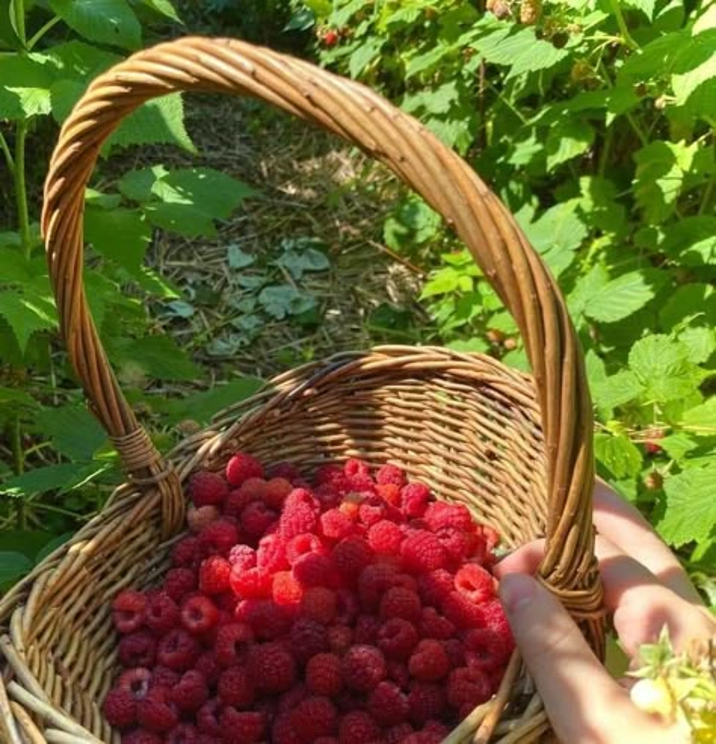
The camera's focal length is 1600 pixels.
Distance (the raspberry located at (x=263, y=617), the basket handle located at (x=419, y=174)): 227 millimetres
estimated width of the basket handle: 197 millimetres
the ripe red raspberry located at (x=271, y=667) aperture needed: 18 millimetres
the raspberry located at (x=263, y=617) - width: 16 millimetres
